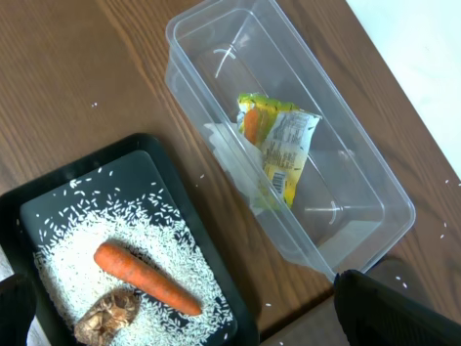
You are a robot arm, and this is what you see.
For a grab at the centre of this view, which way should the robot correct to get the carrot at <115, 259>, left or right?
left
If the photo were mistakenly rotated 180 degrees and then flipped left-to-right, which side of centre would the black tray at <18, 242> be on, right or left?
left
